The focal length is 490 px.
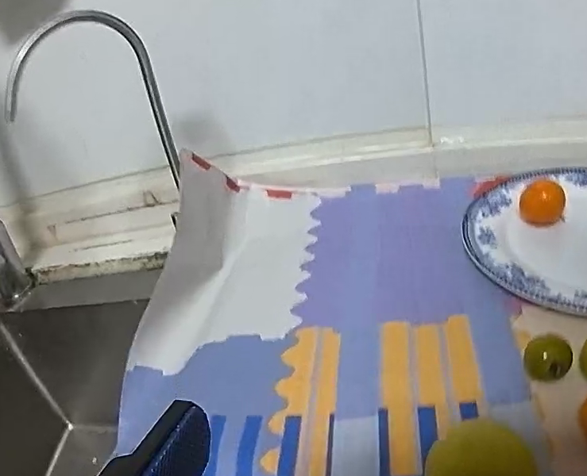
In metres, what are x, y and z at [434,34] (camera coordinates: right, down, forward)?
(0.120, -0.188, 0.404)

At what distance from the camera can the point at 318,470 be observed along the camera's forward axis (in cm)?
23.2

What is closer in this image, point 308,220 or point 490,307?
point 490,307

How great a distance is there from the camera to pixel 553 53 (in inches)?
15.27

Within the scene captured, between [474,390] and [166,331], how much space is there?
9.15 inches

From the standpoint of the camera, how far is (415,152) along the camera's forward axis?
453 mm

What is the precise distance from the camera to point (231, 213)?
45.6 centimetres

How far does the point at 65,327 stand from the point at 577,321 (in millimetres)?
464

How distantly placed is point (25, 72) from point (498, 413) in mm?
568

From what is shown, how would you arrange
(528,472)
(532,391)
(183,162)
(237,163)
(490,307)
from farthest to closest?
(237,163), (183,162), (490,307), (532,391), (528,472)

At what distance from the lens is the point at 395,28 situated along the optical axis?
40.7cm

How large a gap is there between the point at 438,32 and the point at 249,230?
253mm

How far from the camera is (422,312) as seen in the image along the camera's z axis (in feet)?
1.040

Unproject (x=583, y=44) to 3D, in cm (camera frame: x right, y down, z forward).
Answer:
(26.2, -19.1, 37.6)

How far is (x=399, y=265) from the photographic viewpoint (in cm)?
37.0

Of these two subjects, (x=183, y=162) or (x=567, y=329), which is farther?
(x=183, y=162)

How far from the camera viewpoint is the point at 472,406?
0.791 ft

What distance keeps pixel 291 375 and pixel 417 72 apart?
11.60 inches

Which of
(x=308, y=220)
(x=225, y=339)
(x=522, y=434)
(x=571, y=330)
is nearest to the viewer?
(x=522, y=434)

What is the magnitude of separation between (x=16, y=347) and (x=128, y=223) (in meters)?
0.202

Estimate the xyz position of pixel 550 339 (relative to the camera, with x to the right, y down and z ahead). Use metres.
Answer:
(0.139, 0.055, 0.236)

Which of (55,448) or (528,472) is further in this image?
(55,448)

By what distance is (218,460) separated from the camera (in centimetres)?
25.1
